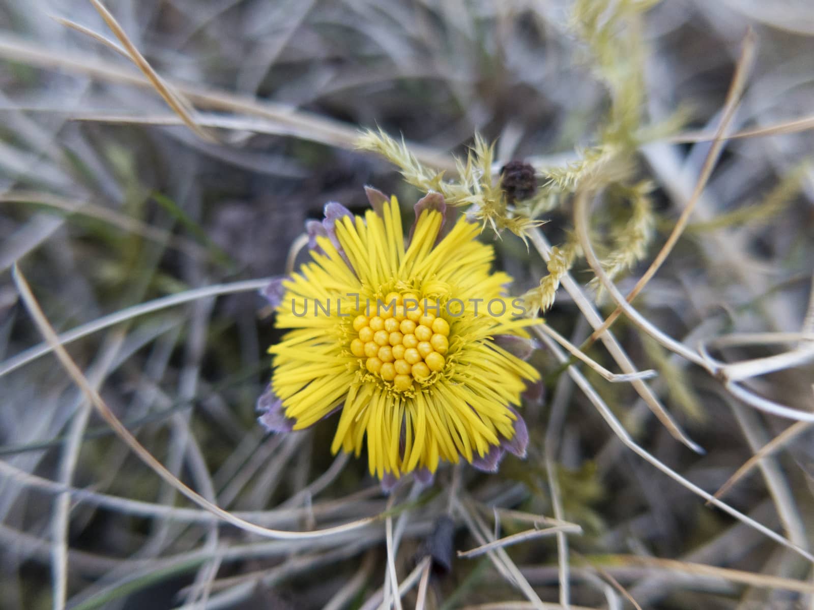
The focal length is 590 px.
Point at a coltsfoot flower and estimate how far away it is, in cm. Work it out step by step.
Pixel: (400, 342)
Edges: (319, 223), (488, 469)
Apparent size = √((488 - 319)² + (469 - 223)²) = 298 px
True size ≈ 2.4 cm
Depth = focal length · true size / apparent size = 590 · 2.4 / 298 = 4.8 cm
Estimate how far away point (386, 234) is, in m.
0.05
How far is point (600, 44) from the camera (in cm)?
5.6
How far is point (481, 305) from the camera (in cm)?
4.6
